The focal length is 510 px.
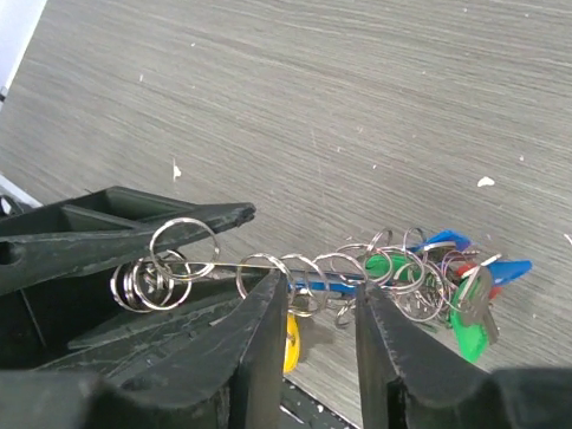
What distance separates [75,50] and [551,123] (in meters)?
0.52

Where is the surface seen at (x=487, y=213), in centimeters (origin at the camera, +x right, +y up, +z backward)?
(13.4, 0.1, -32.8)

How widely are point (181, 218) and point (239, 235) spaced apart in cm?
25.1

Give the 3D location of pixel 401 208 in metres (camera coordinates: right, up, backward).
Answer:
(0.083, 0.004, -0.361)

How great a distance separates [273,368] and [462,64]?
0.31 metres

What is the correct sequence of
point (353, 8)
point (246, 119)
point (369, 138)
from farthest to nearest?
1. point (246, 119)
2. point (353, 8)
3. point (369, 138)

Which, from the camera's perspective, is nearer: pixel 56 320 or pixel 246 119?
pixel 56 320

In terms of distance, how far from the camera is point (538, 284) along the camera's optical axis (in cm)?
30.3

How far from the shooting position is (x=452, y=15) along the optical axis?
1.212ft

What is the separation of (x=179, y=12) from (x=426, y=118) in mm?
294

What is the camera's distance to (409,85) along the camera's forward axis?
37.7 cm

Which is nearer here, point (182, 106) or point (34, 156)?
point (182, 106)

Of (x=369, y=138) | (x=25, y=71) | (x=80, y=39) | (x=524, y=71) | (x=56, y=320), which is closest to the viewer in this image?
(x=56, y=320)

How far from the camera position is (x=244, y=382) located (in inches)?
3.06

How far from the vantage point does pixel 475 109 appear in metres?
0.35

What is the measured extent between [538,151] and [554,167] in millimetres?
15

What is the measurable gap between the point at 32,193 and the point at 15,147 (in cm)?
7.4

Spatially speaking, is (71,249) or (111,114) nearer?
(71,249)

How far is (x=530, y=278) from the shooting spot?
0.31 metres

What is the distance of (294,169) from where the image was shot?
41.6 centimetres

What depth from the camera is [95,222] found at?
20.2 cm

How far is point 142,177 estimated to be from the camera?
50.7cm

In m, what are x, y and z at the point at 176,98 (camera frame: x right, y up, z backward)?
(-0.103, 0.111, -0.504)
